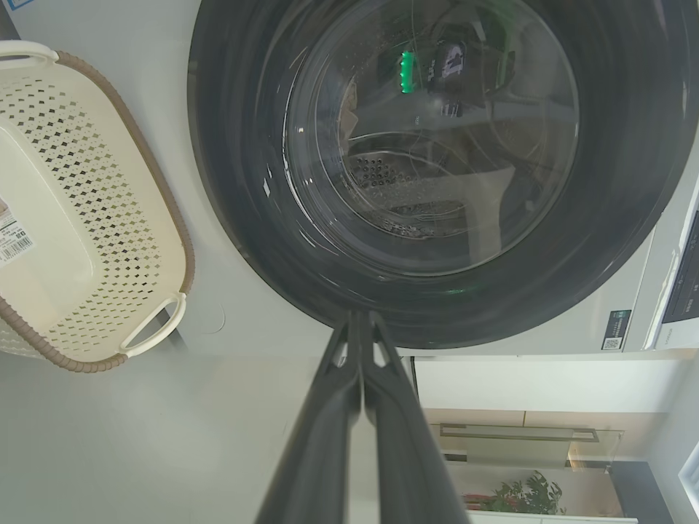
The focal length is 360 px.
The spot at pixel x=558, y=151 or the basket at x=69, y=167: which one is farther away from the camera? Answer: basket at x=69, y=167
is the door at x=236, y=183 behind the spot at pixel x=106, y=263 depth-wise Answer: No
What depth does the camera see the spot at pixel x=575, y=159 at in inches? No need to be exact. Answer: 14
Distance from camera to the spot at pixel x=452, y=32: does it exceed 20 inches? Answer: No
How far away does the spot at pixel x=488, y=206 sit from the point where this was shot in inches? No need to be exact. Answer: 16
